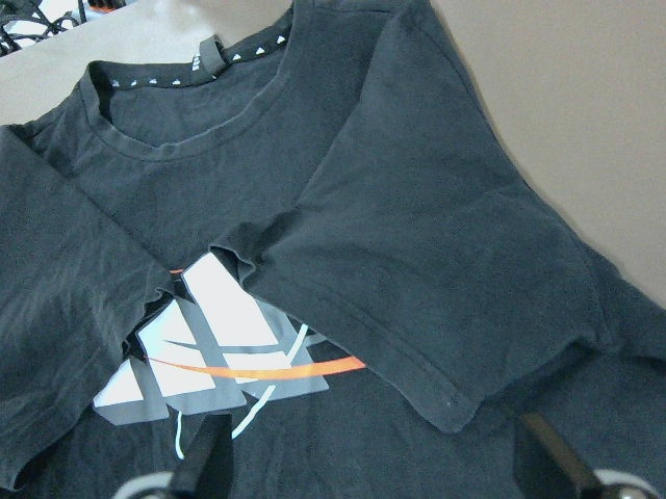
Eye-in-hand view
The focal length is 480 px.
**Question:** quick check: point 201,443 or point 270,406 closer to cam?
(A) point 270,406
(B) point 201,443
**Answer:** B

**Question:** which is nearer, point 40,230 or point 368,301
(A) point 40,230
(B) point 368,301
**Answer:** B

**Question:** Is point 328,330 in excess of 10 cm from the lens?
(A) Yes
(B) No
**Answer:** A

